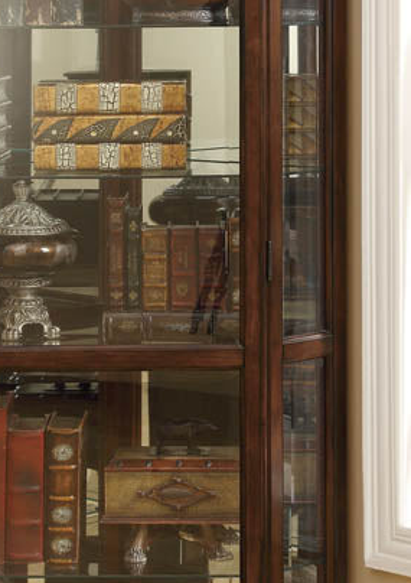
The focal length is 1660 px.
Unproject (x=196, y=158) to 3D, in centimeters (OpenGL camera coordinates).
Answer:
(-2, 25, -314)

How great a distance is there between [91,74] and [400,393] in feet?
2.78

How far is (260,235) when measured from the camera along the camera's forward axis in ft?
10.2

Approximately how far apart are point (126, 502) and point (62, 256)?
492 millimetres

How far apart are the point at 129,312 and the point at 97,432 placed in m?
0.24

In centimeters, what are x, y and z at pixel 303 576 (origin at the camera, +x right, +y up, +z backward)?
(19, -55, -326)

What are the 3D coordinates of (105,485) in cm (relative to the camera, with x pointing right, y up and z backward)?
(-19, -37, -321)

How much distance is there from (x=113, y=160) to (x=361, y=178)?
48 cm

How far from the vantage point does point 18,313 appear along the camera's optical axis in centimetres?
314

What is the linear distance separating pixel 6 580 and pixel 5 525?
11 centimetres

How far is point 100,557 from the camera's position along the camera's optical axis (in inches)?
127

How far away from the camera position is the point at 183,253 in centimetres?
317

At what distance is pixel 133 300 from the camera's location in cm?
316

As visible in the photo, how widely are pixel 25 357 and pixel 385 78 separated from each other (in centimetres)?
86

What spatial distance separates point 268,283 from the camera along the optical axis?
10.3ft

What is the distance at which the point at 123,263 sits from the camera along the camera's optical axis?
3.17 m

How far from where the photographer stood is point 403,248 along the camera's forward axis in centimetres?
318

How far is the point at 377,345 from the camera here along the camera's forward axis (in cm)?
322
